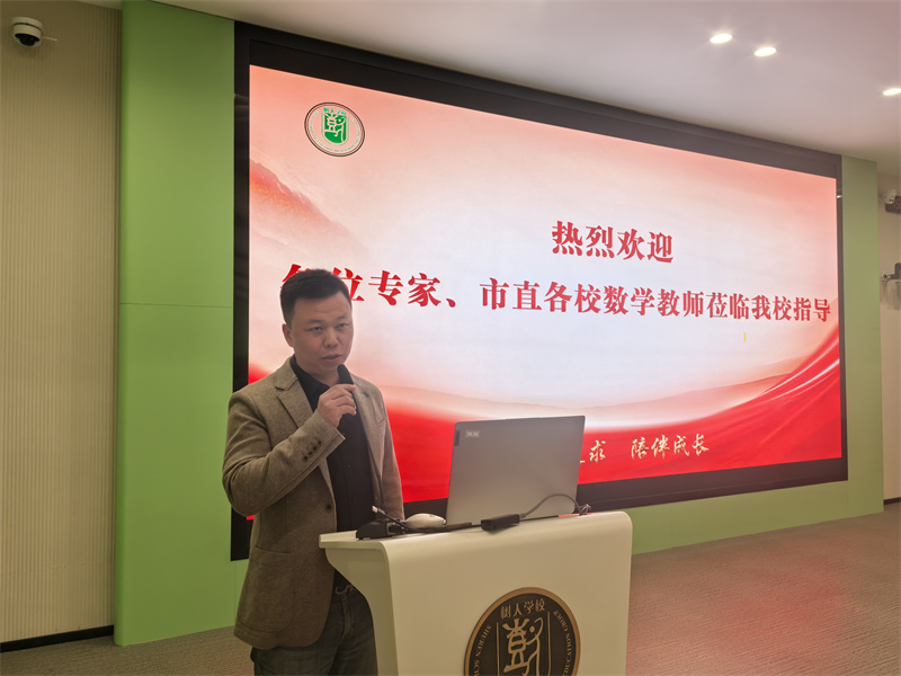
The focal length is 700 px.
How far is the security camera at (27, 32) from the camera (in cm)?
353.0
